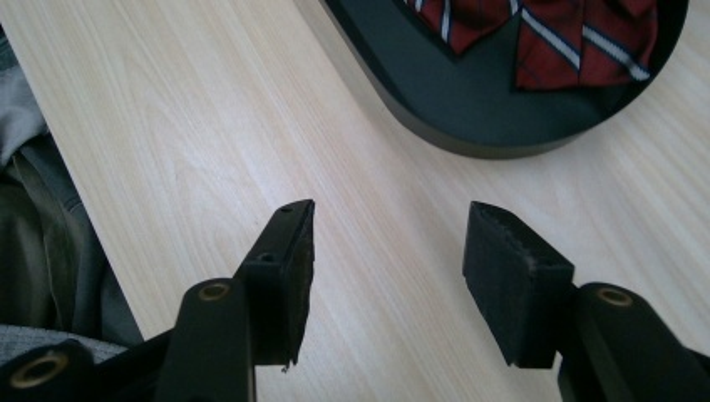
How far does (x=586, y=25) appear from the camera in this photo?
182 millimetres

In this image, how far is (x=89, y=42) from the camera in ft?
0.814

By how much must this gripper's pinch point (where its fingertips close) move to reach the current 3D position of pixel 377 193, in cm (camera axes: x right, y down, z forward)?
(0.4, -1.1, 9.3)

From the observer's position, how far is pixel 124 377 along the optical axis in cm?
6.0

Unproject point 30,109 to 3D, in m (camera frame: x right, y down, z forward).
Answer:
(-0.294, -0.083, 0.328)

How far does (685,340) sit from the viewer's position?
175 mm

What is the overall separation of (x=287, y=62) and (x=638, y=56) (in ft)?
0.600

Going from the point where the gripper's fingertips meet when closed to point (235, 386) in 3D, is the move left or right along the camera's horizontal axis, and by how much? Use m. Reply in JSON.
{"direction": "left", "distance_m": 0.025}

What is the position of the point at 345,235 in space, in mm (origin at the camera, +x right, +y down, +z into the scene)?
(-5, 19, 205)

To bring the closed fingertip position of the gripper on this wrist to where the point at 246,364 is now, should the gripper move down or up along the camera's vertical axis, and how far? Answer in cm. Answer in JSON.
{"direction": "down", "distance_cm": 1.7}

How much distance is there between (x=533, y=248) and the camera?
0.244ft

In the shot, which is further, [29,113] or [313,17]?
[29,113]

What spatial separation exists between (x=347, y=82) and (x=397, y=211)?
0.270ft

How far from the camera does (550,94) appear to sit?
0.196 metres

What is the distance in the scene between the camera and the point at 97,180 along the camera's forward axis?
9.19 inches

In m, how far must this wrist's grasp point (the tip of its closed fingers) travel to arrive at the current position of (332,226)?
0.097

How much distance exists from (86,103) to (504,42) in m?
0.268

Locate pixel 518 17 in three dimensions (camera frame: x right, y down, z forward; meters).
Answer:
(0.091, -0.102, 0.202)

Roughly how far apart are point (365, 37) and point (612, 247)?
0.176 meters

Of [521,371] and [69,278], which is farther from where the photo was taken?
[69,278]

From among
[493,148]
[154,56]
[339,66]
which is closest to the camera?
[493,148]

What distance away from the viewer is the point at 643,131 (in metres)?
0.189

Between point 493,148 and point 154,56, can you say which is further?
point 154,56

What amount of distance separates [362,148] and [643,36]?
0.143 metres

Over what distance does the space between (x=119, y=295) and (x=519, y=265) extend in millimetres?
351

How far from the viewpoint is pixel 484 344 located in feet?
0.616

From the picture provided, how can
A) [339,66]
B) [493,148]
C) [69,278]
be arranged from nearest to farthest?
1. [493,148]
2. [339,66]
3. [69,278]
